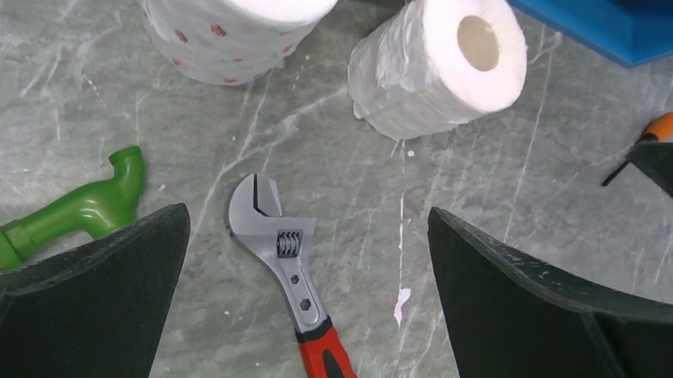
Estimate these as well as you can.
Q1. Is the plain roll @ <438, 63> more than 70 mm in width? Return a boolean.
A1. True

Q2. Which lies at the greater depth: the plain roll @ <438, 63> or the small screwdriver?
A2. small screwdriver

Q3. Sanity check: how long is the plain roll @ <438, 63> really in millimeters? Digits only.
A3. 141

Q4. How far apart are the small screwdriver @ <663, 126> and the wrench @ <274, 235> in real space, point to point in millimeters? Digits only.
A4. 568

